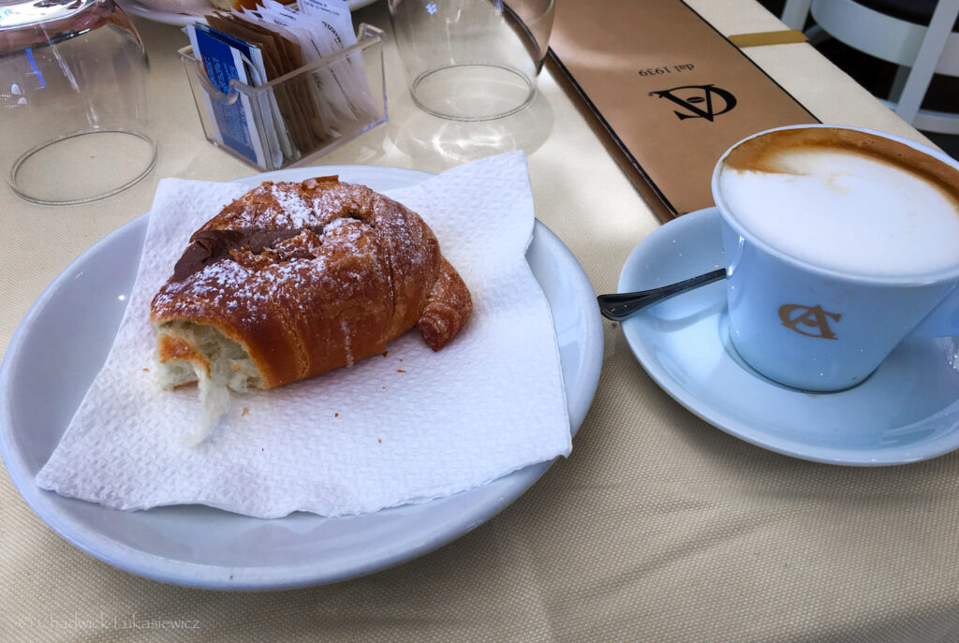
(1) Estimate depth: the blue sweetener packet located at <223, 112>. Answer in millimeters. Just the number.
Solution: 395
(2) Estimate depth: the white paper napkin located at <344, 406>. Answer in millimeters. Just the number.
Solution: 292
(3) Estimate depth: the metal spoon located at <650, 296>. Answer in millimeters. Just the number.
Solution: 310
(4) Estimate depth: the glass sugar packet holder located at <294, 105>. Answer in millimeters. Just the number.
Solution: 388
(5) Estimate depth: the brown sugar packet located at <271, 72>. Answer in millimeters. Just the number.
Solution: 371
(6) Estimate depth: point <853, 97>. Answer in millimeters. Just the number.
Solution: 440
